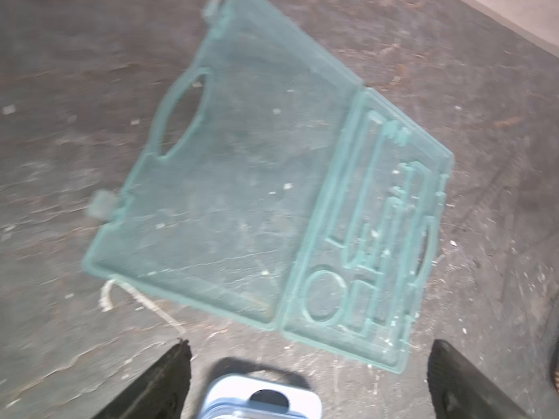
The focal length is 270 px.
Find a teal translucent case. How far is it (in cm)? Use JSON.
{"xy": [277, 224], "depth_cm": 25.3}
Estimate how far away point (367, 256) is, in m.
0.292
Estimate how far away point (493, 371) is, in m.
0.361
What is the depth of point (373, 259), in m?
0.294
